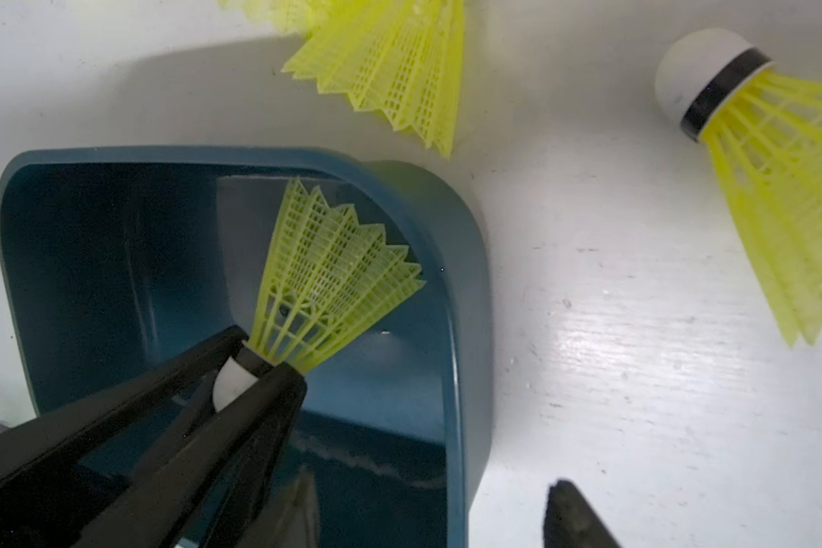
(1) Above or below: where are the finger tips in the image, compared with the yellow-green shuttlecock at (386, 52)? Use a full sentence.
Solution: The finger tips appear below the yellow-green shuttlecock at (386, 52) in the image.
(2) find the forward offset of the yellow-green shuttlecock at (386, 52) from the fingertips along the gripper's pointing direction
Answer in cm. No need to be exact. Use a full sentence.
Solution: Projected onto the approach axis, the distance from the fingertips to the yellow-green shuttlecock at (386, 52) comes to 9 cm.
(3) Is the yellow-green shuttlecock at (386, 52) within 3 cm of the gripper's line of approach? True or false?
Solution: false
